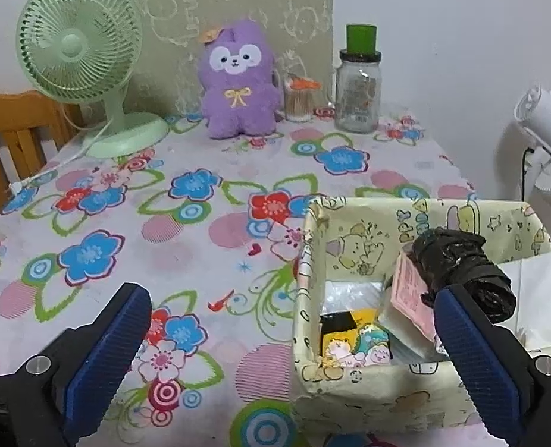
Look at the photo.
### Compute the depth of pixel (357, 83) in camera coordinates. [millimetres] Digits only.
565

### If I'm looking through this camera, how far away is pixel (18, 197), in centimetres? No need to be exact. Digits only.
50

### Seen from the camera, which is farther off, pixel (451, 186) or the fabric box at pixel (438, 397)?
pixel (451, 186)

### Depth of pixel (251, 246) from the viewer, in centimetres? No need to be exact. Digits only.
39

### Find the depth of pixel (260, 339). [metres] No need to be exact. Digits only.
0.30

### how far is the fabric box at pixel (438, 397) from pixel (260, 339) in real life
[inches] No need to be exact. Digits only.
7

